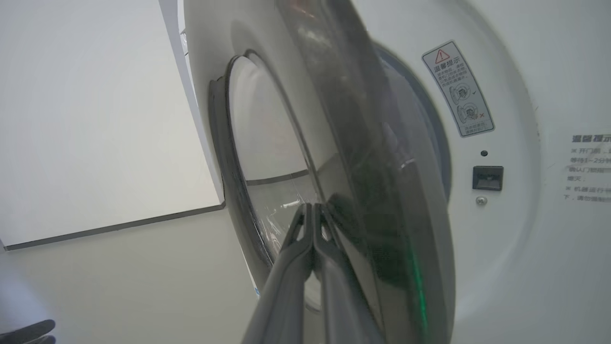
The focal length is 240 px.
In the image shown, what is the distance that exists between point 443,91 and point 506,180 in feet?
0.282

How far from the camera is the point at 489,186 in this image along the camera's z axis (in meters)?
0.189

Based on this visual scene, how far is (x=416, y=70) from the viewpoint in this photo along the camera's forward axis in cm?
19.8

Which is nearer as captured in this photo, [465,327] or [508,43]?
[508,43]

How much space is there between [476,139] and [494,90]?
0.038m

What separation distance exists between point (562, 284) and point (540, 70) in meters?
0.152

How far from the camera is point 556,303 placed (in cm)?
16.7

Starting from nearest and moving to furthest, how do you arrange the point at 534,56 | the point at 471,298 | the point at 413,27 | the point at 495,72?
the point at 534,56 < the point at 495,72 < the point at 413,27 < the point at 471,298

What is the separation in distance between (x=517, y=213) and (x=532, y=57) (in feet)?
0.378

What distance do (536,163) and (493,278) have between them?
11.3 cm

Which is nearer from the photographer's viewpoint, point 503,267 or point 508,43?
point 508,43

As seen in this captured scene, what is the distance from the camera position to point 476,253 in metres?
0.213

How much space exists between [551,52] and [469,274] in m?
0.194

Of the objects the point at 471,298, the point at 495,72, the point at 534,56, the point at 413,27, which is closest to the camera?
the point at 534,56

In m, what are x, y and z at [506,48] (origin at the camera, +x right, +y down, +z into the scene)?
(0.130, -0.080, 0.146)

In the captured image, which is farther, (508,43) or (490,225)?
(490,225)

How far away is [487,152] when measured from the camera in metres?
0.183

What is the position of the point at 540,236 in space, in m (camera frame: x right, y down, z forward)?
(0.172, 0.048, 0.165)

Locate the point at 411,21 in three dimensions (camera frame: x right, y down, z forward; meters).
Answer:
(0.085, -0.121, 0.186)

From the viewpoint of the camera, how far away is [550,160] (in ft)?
0.487

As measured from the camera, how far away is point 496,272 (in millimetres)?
203

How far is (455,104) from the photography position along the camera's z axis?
0.188 metres

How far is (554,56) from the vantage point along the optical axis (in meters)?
0.130
